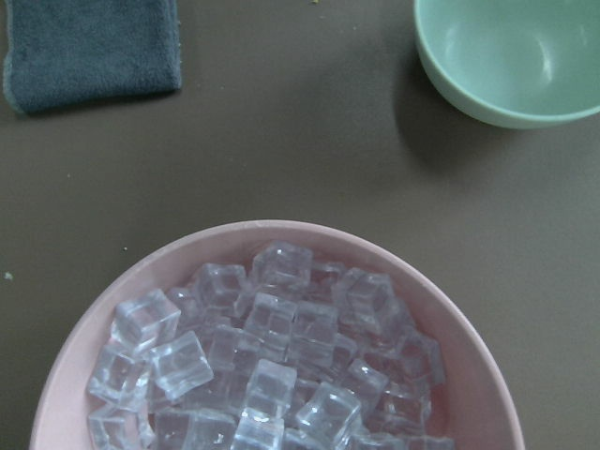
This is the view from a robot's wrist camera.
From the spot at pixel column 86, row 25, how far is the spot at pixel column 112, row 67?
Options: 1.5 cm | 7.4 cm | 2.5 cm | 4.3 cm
4.3 cm
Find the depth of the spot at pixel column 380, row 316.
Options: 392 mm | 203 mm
203 mm
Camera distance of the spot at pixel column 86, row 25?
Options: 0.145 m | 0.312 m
0.312 m
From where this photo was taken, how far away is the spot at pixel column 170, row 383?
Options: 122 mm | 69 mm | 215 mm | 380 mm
215 mm
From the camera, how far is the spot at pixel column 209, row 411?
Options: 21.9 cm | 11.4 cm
21.9 cm
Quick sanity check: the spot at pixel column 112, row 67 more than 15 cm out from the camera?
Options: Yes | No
Yes
